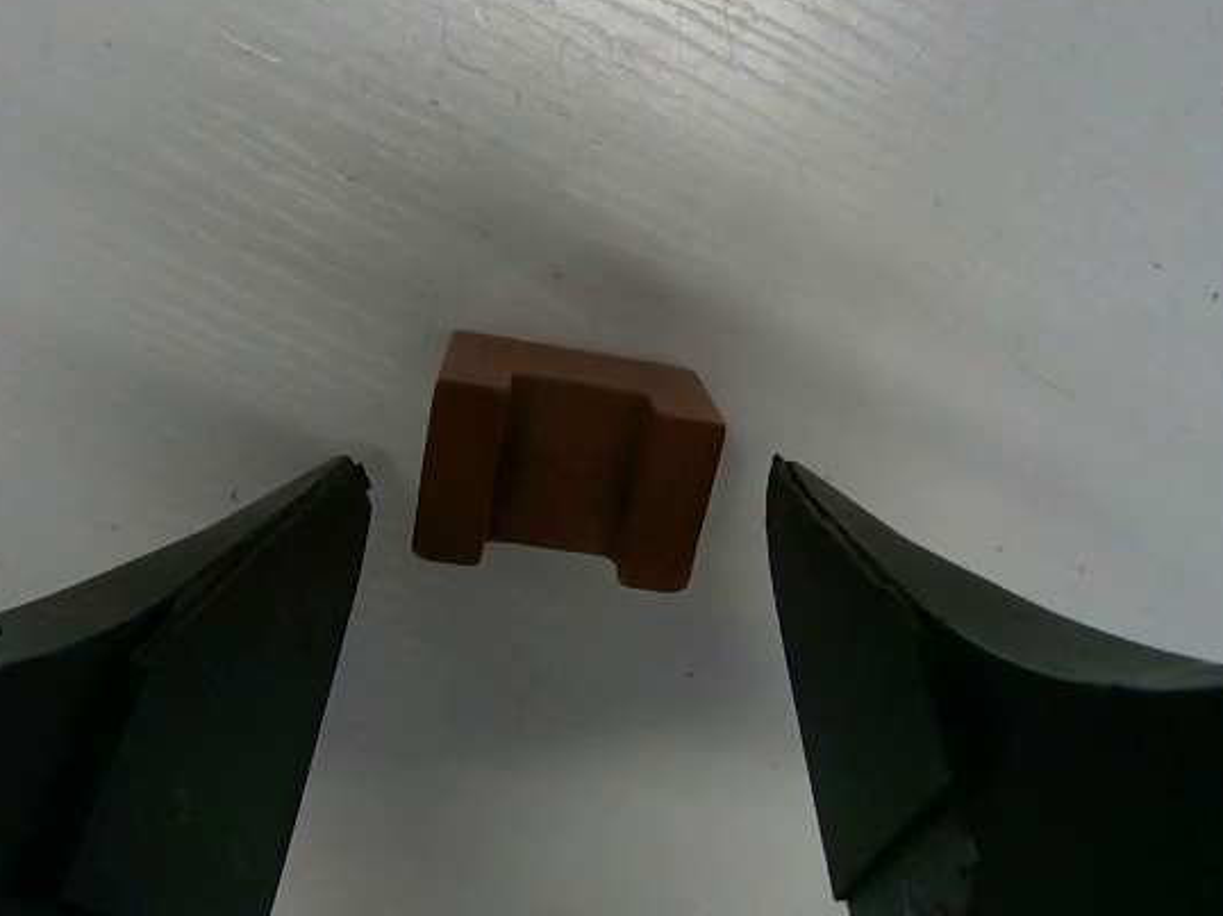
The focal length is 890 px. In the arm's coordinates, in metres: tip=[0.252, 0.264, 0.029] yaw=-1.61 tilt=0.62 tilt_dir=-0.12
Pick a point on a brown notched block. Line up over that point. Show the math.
Brown notched block: at (560, 448)
Going straight down, the gripper lands at: (565, 483)
Gap right in the image ≈ -0.001 m
Gap up in the image ≈ 0.009 m
Image right, in the arm's axes = (cos(yaw), sin(yaw)) = (cos(-1.61), sin(-1.61)) = (-0.039, -0.999)
Image up, in the arm's axes = (-sin(yaw), cos(yaw)) = (0.999, -0.039)
Move = gap right × image right + gap up × image up = -0.001 × (-0.039, -0.999) + 0.009 × (0.999, -0.039) = (0.009, 0.001) m
Target = tip + move = (0.252, 0.264) + (0.009, 0.001) = (0.261, 0.265) m
Distance to move = √(0.009² + 0.001²) = 0.009 m
Lined up to begin with (within 0.02 m)? 0.009 < 0.02, so yes
